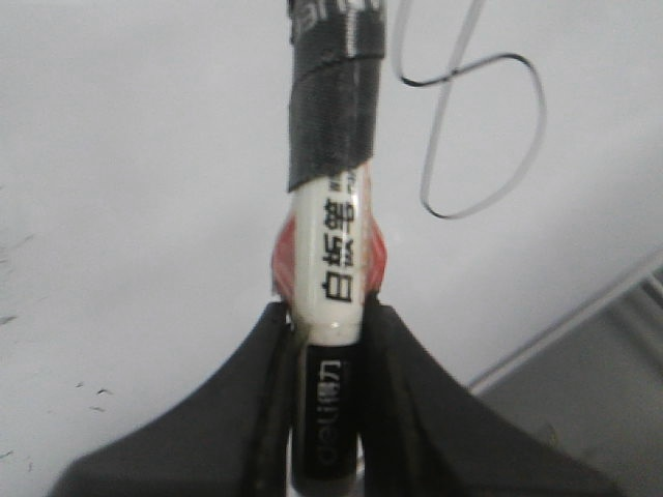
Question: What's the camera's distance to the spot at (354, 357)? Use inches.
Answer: about 4.3 in

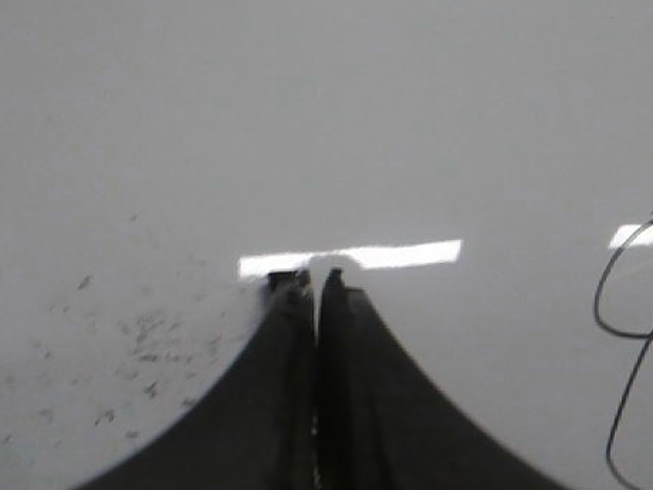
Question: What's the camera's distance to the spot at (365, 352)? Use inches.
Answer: about 4.0 in

